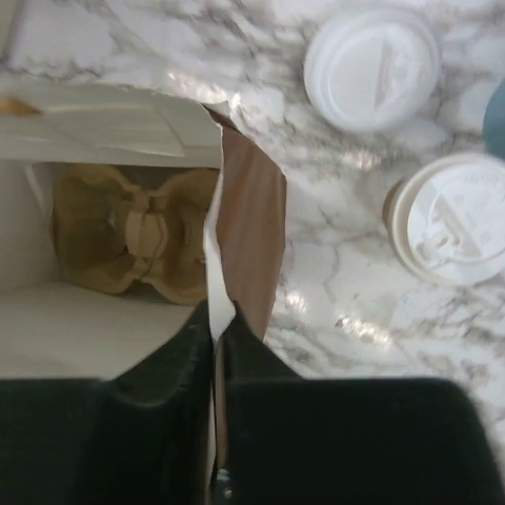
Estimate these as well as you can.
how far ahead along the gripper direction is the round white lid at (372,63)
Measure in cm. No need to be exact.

around 23 cm

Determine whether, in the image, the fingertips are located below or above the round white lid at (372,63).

below

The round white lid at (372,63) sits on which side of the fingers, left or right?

right

